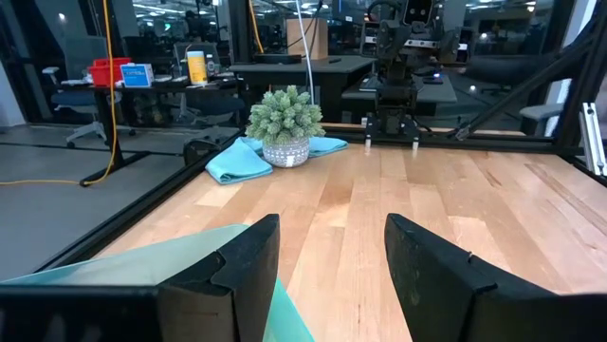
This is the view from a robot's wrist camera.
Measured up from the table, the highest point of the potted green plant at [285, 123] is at 130 millimeters.
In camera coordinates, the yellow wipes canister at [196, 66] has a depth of 2098 millimeters.
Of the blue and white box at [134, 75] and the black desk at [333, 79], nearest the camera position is the black desk.
